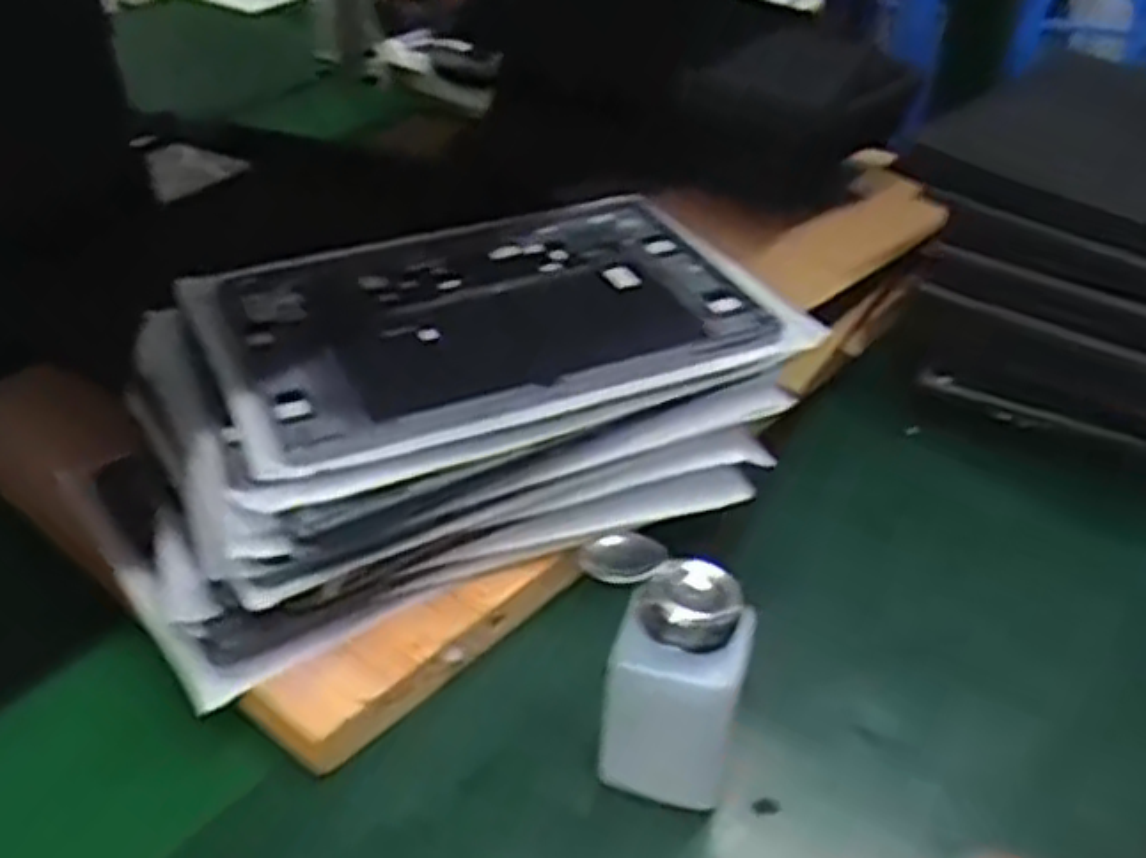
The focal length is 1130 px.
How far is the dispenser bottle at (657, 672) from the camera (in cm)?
46.3
